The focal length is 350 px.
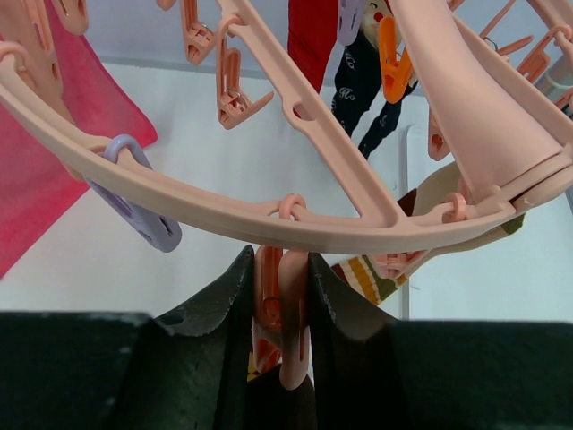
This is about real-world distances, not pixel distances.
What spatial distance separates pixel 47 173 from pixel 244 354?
1.494ft

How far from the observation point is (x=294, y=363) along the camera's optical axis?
13.0 centimetres

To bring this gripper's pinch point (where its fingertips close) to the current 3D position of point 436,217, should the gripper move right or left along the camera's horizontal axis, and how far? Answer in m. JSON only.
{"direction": "right", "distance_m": 0.053}

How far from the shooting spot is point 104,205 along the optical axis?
482 mm

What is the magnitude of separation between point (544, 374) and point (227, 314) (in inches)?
2.43

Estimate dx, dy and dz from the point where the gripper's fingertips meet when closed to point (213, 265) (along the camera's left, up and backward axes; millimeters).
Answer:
(95, -49, -313)

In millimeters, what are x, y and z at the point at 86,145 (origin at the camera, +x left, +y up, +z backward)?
(57, 19, -98)

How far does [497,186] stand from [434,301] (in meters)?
0.382

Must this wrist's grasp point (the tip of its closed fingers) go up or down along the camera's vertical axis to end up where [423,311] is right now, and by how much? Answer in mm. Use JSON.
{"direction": "down", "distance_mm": 105}

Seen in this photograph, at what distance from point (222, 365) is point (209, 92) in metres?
0.584

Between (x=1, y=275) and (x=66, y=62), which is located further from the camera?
(x=1, y=275)

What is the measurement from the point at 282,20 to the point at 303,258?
1.732ft

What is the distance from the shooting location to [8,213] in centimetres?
42.6

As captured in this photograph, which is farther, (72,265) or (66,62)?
(72,265)

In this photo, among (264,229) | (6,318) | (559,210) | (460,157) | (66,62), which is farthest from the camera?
(559,210)

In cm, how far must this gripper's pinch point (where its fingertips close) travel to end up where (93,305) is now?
37.3

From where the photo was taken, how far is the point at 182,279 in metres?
0.449

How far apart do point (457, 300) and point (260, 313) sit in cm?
42.7

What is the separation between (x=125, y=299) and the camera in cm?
43.1

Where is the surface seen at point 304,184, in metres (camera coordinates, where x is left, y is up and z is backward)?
(-0.025, 0.045, -0.530)

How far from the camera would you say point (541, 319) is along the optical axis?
0.473 metres

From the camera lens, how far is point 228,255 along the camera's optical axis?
0.470 meters

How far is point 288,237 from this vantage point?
0.100 meters

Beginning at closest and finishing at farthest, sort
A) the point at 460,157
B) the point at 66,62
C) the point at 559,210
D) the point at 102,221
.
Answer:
the point at 460,157, the point at 66,62, the point at 102,221, the point at 559,210

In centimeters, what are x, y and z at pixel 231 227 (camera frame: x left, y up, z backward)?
(1.5, -0.4, -9.6)

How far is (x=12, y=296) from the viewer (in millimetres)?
419
